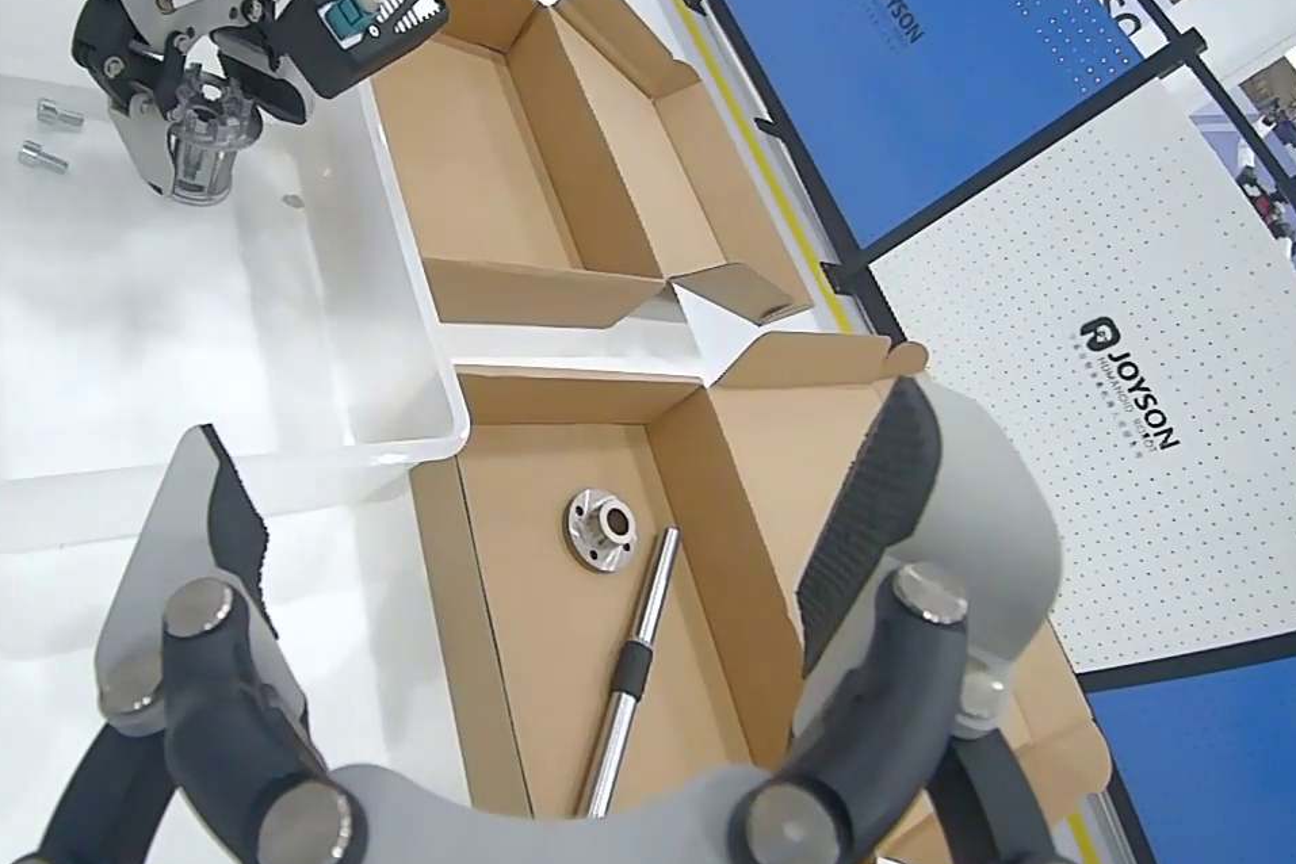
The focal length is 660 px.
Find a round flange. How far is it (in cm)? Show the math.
Pixel: (600, 524)
Edge pixels: (570, 500), (630, 559)
Size in the image = √((630 − 570)² + (559 − 500)²) = 84 px
Physical size ≈ 5.3 cm
Depth = focal length × physical size ÷ size in the image = 660 × 5.3 ÷ 84 = 41.6 cm
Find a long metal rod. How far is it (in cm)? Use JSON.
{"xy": [635, 654], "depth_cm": 37.7}
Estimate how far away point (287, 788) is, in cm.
6.2
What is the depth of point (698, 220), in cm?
68.0
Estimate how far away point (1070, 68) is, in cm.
182.5
